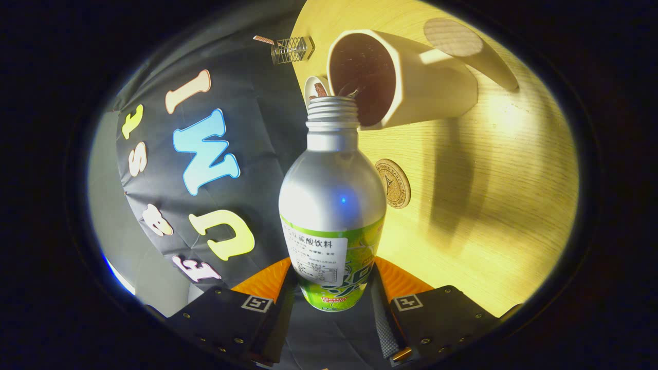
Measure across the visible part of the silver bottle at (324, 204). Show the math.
True span: about 5.7 cm
Edges: (280, 214), (384, 192)
Apparent span = sqrt((384 - 280)^2 + (214 - 192)^2) = 106 px
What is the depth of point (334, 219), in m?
0.076
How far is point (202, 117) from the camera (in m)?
0.470
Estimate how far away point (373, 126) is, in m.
0.098
